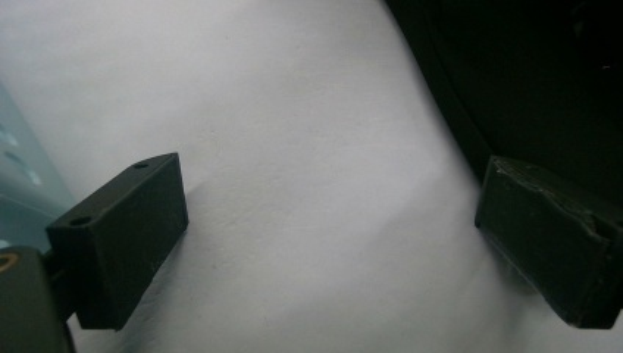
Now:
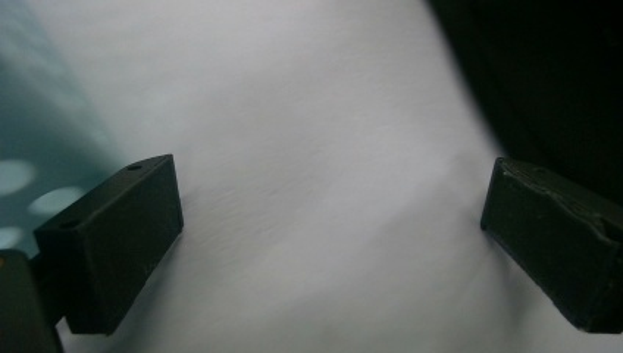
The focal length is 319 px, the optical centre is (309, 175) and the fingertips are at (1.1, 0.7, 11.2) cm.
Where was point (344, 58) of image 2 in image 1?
[315, 69]
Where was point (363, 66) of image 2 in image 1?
[334, 78]
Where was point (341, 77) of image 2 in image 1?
[313, 89]
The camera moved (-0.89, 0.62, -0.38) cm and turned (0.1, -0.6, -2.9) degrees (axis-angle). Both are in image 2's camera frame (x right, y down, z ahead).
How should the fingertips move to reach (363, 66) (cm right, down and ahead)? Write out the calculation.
Same point in image 1: (334, 78)
Lens distortion: small
Corrected for the turn = (334, 78) rotated by (-0.1, 0.6, 2.9) degrees = (342, 80)
Parallax in x = 342 - 363 = -21 px
Pixels from centre = 342 - 309 = 33 px
Depth = (focal length · move right - pixels from centre · move ahead) / parallax = (319 · (-0.89) - 33 · (-0.38)) / (-21) = (-283.91 - (-12.54)) / (-21) = -271.37 / (-21) = 12.9 cm
Right of the camera = (x - centre x) · depth / focal length = (363 - 309) · 12.9 / 319 = 2.2 cm
Down from the camera = (y - centre y) · depth / focal length = (66 - 175) · 12.9 / 319 = -4.4 cm
Offset = (right, down, depth) - fingertips = (2.2, -4.4, 12.9) - (1.1, 0.7, 11.2) = (1.1, -5.1, 1.7) cm
Between the fingers? no
